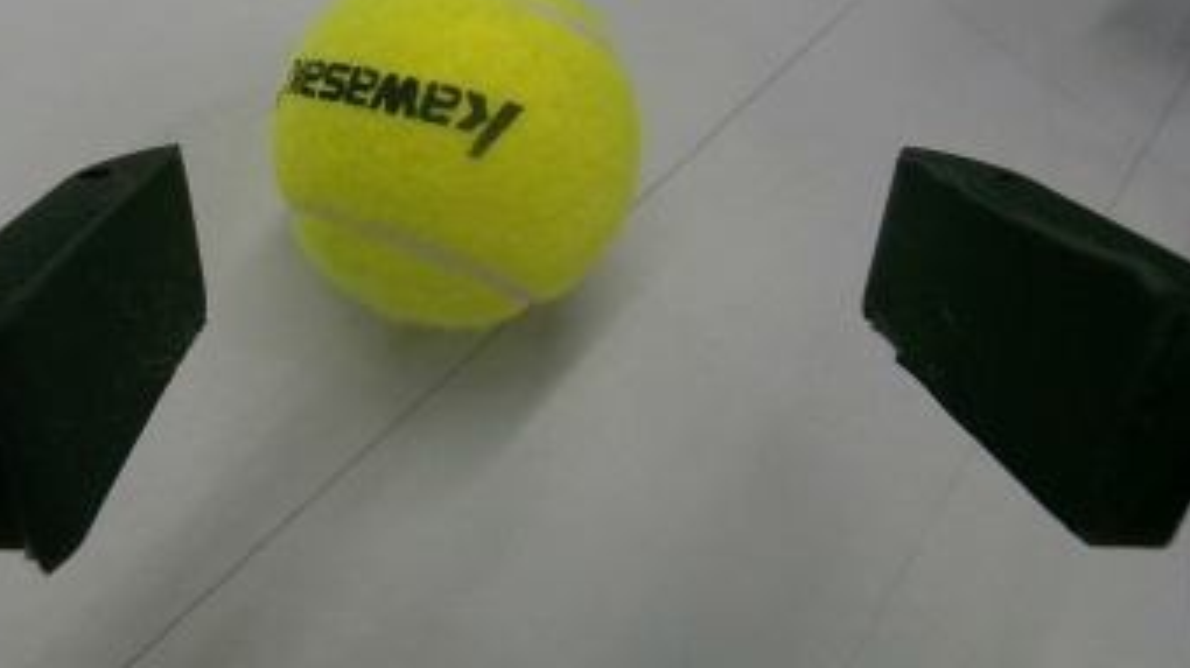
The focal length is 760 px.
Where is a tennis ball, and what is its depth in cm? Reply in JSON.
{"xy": [456, 124], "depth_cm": 10.9}
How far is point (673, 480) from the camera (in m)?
0.153
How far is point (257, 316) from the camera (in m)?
0.152
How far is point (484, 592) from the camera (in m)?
0.137
